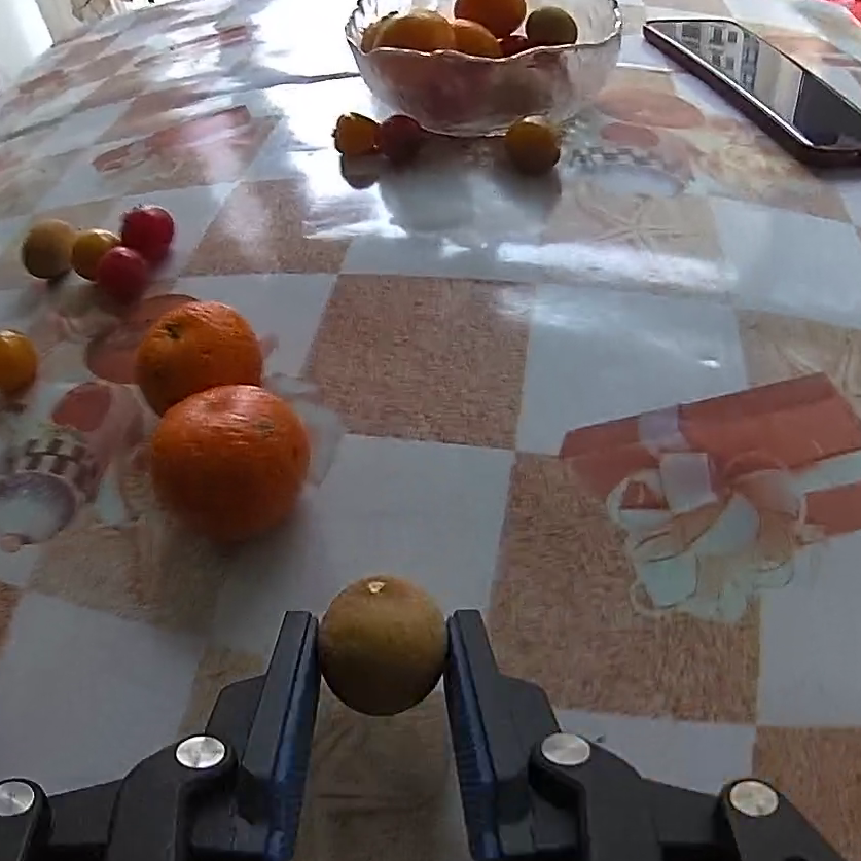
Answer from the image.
What's the orange at (230, 452)'s width in mm? 38 mm
What's the yellow fruit at (380, 628)'s width in mm? 22 mm
Q: distance between the orange at (230, 452) and the yellow fruit at (380, 628) in mm? 58 mm
Who's closer to the camera, the orange at (230, 452) or the phone at (791, 103)? the orange
